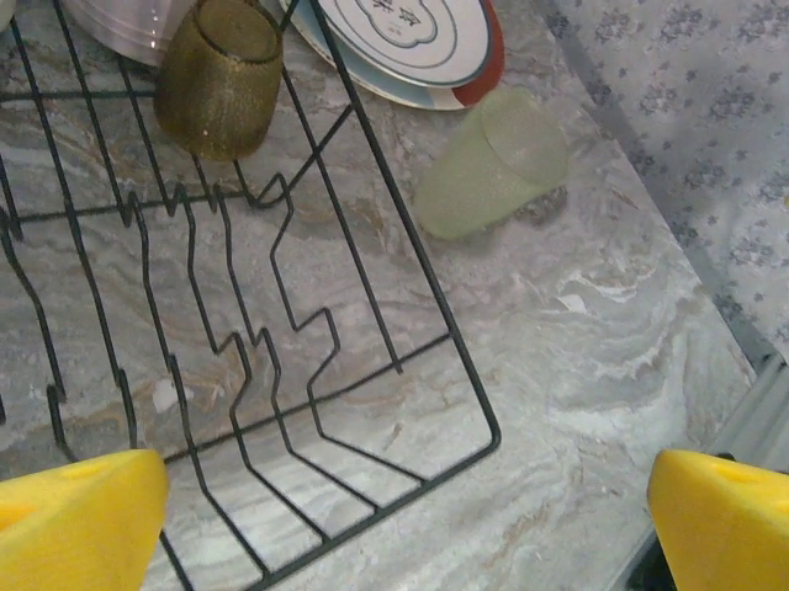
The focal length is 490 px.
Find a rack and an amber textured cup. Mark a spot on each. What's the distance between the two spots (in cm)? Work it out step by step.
Rack: at (136, 208), depth ~ 30.4 cm
Amber textured cup: at (217, 85), depth ~ 26.7 cm
Gap across the image ~ 9.0 cm
Depth gap = 30.4 - 26.7 = 3.7 cm
Total distance = sqrt(gap across the image**2 + depth gap**2) = sqrt(9.0**2 + 3.7**2) = 9.7 cm
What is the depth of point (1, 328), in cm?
25.8
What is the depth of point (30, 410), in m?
0.252
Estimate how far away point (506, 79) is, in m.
0.541
